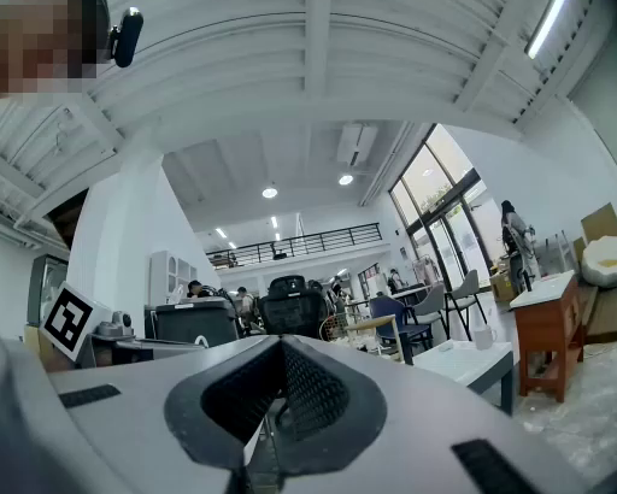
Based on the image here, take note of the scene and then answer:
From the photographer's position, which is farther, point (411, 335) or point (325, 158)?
point (325, 158)

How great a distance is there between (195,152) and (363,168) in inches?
232.20

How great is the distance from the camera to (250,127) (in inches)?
52.37

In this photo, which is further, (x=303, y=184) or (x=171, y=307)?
(x=303, y=184)

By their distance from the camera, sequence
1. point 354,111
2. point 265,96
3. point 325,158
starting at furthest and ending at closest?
1. point 325,158
2. point 354,111
3. point 265,96

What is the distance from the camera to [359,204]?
25.195ft

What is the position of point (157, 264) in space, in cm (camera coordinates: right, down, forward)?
(-205.5, 24.6, 198.8)

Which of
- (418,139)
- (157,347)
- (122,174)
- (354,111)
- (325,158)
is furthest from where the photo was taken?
(325,158)

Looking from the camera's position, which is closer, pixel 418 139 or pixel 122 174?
pixel 122 174

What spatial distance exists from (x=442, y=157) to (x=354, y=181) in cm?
373.3

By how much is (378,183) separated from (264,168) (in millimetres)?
4224

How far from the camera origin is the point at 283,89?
123.6 centimetres

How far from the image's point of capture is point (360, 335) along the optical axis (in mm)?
1733

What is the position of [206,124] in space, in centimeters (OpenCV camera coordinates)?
(-80.3, -101.4, 118.0)

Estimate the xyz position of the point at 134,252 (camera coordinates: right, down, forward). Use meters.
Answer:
(-1.135, 0.038, 0.882)

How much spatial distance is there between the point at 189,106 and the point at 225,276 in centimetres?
596.8

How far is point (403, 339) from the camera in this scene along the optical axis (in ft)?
2.690

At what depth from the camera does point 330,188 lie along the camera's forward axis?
742.8cm

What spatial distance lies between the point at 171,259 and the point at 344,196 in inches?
267.47

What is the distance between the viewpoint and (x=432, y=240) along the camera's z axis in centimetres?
518.5

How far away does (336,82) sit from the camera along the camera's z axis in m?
1.297

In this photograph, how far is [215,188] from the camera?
5.801 m

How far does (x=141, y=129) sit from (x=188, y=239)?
2553 mm
